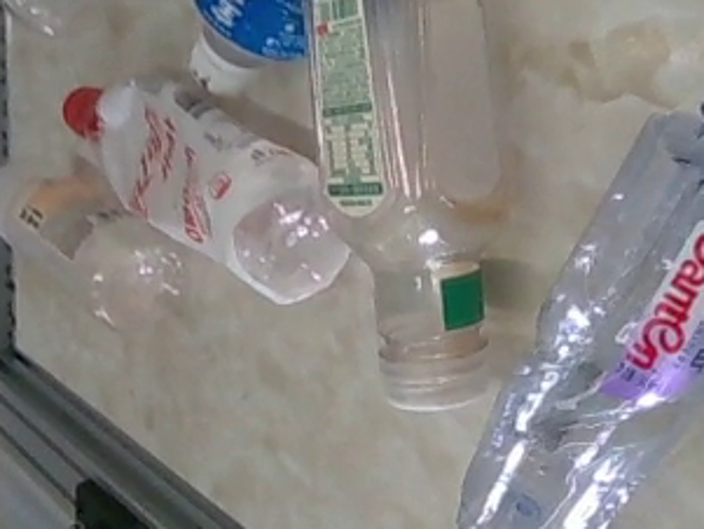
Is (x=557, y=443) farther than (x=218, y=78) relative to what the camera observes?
No

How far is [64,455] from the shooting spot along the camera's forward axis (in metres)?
0.703

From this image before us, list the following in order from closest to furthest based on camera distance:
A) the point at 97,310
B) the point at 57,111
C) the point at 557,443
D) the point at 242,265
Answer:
the point at 557,443 < the point at 242,265 < the point at 97,310 < the point at 57,111

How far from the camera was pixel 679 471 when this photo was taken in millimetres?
305

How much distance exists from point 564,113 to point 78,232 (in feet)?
0.994

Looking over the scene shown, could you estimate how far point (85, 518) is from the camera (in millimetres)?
664

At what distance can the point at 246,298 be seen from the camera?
0.489m

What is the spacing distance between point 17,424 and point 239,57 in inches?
19.12

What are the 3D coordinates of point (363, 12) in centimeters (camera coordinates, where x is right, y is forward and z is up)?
(0.4, 30.3, 8.4)

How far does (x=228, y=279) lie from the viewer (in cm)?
50.0

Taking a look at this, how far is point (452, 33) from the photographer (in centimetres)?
31.8

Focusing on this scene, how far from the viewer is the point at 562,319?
27.3cm

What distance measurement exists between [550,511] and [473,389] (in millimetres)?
57

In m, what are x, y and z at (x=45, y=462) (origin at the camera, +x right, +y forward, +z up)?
(-0.231, 0.734, -0.149)

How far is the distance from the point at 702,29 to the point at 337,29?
120mm

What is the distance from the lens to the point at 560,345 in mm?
274

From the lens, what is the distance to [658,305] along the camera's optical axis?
0.240 metres

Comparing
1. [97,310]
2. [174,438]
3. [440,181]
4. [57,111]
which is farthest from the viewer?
[57,111]

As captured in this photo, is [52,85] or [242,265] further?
[52,85]

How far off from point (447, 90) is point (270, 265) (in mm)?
118

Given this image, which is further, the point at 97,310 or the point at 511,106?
the point at 97,310

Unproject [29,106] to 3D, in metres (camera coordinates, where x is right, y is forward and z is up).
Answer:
(-0.228, 0.667, 0.113)

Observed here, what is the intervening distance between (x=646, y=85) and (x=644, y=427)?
0.109 m
